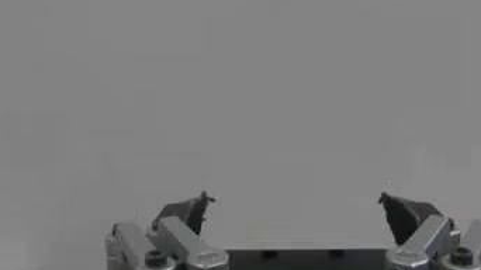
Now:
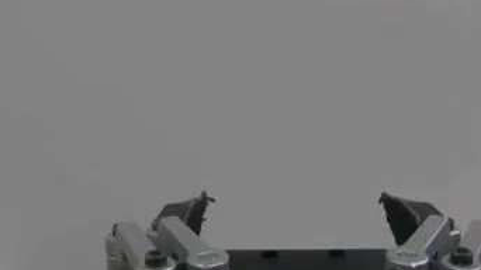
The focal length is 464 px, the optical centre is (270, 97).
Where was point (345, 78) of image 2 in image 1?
[363, 58]
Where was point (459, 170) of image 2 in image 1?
[477, 153]
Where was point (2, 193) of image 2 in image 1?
[23, 170]
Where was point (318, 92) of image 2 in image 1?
[336, 72]
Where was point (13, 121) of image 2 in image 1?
[34, 99]
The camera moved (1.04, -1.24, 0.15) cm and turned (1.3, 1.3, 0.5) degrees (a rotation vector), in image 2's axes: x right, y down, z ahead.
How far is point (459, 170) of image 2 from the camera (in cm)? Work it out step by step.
Same point in image 1: (477, 153)
Lens distortion: small
Corrected for the turn = (477, 153) rotated by (-1.3, -1.3, -0.5) degrees = (466, 161)
Parallax in y = 161 − 170 = -9 px, too small to triangulate
Estimated depth ≈ 63.2 cm
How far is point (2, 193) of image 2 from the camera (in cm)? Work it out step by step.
Same point in image 1: (23, 170)
Lens distortion: small
Corrected for the turn = (23, 170) rotated by (-1.3, -1.3, -0.5) degrees = (9, 184)
Parallax in y = 184 − 193 = -9 px, too small to triangulate
Estimated depth ≈ 63.6 cm
